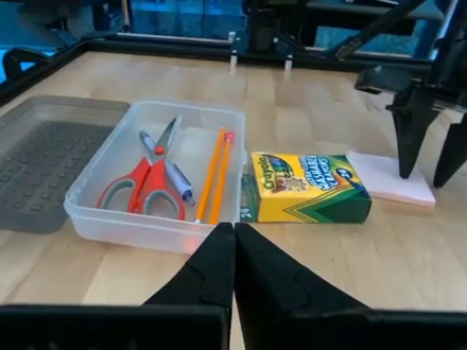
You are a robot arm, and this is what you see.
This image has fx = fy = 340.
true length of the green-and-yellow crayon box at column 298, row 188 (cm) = 10.9
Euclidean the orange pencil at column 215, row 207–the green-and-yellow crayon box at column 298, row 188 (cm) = 7.5
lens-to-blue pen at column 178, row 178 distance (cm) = 32.0
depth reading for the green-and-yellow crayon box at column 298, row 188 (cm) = 30.1
